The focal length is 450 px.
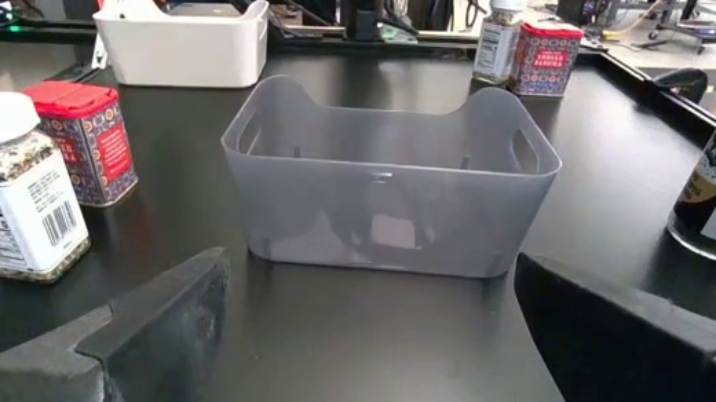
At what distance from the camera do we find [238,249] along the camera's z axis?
1.039 feet

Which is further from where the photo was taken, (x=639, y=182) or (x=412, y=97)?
(x=412, y=97)

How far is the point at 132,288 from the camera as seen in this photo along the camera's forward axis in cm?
27.8

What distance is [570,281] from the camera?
0.291 ft

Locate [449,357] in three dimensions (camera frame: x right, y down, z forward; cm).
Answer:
(5.1, 8.8, 25.6)

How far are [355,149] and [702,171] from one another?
10.03 inches

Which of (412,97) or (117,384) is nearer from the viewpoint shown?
(117,384)

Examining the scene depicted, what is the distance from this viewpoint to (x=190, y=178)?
0.383 meters

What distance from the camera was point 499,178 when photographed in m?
0.255

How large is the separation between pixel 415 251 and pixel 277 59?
504mm

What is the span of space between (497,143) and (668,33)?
154.64 inches

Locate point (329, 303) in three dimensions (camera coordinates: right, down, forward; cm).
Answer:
(-1.8, 6.4, 28.2)

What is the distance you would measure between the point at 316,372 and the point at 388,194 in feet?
0.353

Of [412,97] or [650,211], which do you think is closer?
[650,211]

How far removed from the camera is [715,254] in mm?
333

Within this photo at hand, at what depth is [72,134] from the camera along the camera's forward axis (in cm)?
30.8

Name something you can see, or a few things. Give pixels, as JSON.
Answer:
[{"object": "clear plastic bin", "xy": [390, 189]}]

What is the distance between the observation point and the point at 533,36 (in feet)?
1.850
